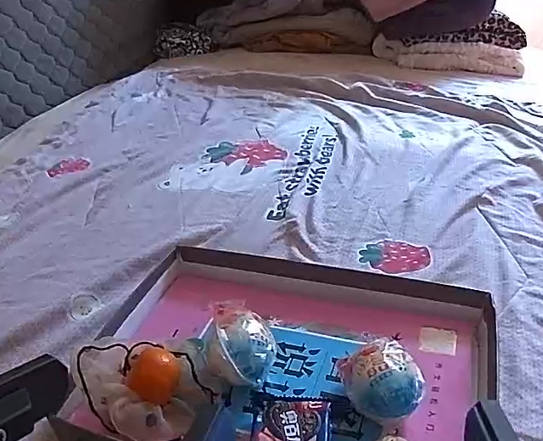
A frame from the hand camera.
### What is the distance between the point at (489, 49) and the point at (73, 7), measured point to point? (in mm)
1006 mm.

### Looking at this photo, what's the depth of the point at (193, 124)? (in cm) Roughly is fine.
84 cm.

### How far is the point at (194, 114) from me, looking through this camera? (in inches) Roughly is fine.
34 in.

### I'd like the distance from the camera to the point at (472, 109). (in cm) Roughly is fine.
85 cm.

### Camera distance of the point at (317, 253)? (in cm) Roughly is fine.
54 cm.

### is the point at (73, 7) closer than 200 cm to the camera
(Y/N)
Y.

